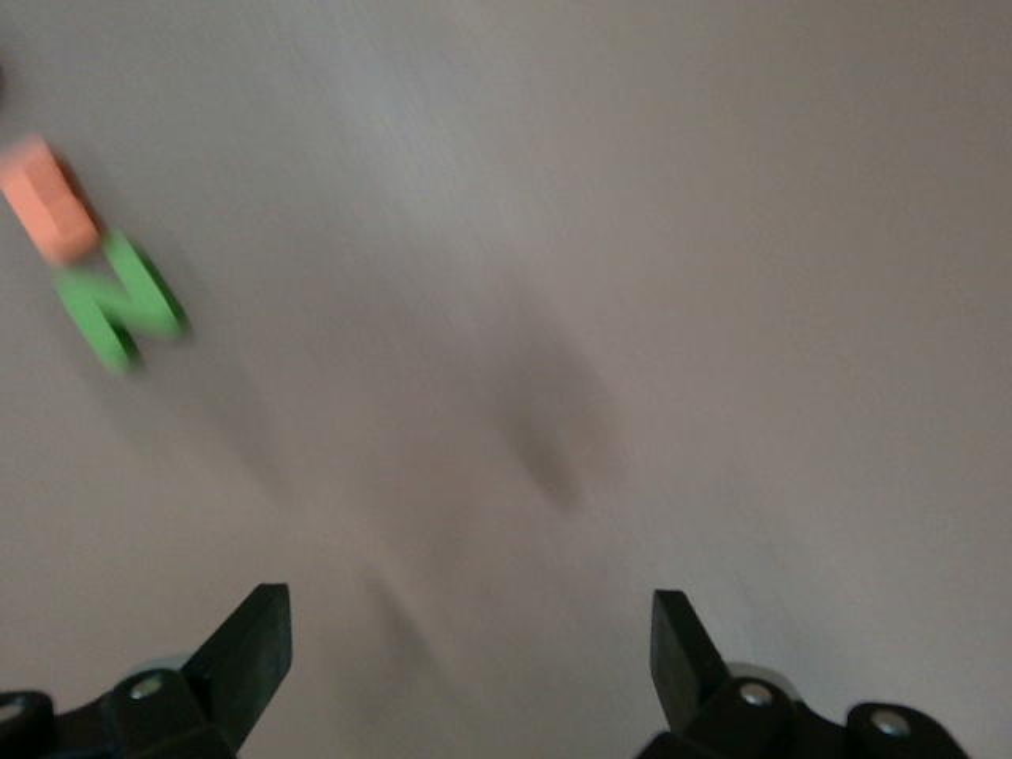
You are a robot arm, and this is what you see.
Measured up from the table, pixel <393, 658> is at 0in.
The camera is 8in above the table.
